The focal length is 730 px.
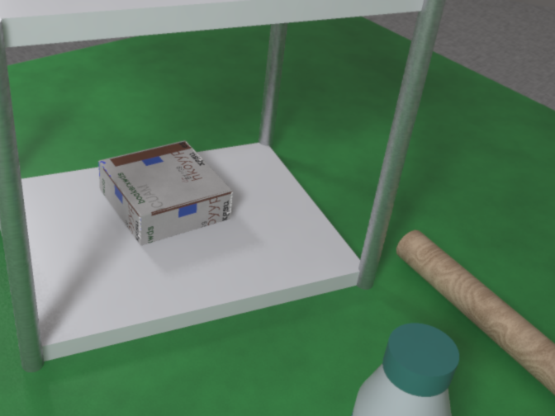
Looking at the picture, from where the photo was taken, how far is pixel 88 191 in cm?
56.5

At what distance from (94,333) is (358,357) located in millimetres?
170

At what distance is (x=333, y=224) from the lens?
0.588 m

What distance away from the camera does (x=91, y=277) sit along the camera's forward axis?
0.488 m

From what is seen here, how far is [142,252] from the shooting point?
51.4cm

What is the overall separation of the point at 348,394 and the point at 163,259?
15.9cm

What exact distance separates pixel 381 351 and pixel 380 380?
0.544 ft

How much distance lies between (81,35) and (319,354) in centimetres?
25.4

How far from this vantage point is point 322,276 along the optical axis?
515 millimetres

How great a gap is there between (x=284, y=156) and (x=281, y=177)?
0.056 meters

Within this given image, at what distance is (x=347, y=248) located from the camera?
54.4 cm

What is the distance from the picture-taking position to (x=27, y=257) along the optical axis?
0.386 m

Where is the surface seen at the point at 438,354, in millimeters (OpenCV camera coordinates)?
(68, 62, 308)

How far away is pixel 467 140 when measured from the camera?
721mm

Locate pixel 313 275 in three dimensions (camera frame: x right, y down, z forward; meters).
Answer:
(0.025, 0.048, 0.515)

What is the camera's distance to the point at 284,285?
50.3cm

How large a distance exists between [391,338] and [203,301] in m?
0.195

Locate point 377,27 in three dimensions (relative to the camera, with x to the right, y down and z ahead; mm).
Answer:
(127, -230, 931)
